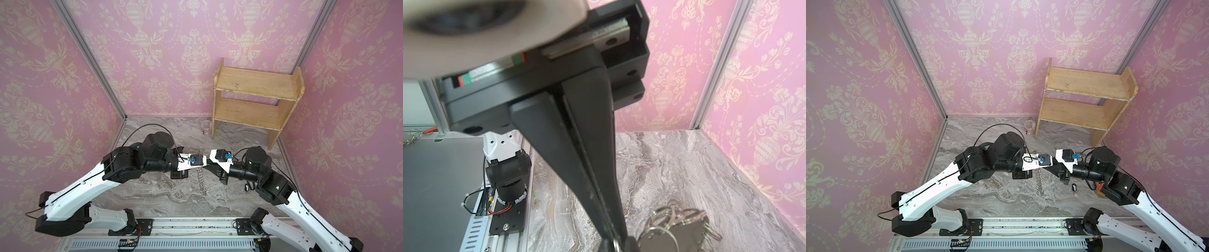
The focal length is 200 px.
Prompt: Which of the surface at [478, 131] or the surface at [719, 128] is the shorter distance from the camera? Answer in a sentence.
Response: The surface at [478, 131] is closest.

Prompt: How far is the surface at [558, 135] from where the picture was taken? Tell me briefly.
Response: Around 8.9cm.

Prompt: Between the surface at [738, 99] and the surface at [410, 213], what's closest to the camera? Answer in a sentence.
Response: The nearer one is the surface at [410, 213].

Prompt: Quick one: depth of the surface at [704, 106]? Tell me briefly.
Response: 89.6cm or so.

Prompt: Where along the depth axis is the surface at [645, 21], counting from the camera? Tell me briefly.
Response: Estimated at 9.7cm.

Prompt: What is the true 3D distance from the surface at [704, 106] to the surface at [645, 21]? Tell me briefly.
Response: Just about 91.4cm.

